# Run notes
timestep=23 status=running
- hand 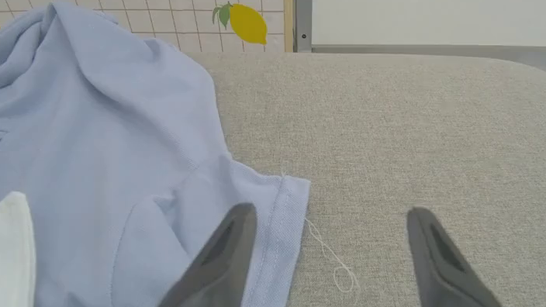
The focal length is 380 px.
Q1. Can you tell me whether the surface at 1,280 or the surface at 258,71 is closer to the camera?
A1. the surface at 1,280

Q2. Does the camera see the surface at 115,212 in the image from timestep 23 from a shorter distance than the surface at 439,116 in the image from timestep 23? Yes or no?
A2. yes

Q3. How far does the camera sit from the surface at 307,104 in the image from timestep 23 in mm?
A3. 328mm

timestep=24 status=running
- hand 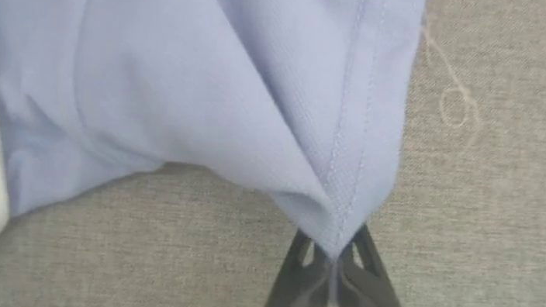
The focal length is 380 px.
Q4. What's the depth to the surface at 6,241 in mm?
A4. 133mm

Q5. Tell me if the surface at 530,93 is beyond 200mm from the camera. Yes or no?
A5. no

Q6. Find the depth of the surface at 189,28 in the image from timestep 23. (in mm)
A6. 909mm

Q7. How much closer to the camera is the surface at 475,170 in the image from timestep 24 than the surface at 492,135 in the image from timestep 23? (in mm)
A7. 172mm

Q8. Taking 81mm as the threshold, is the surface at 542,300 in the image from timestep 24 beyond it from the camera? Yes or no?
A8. yes

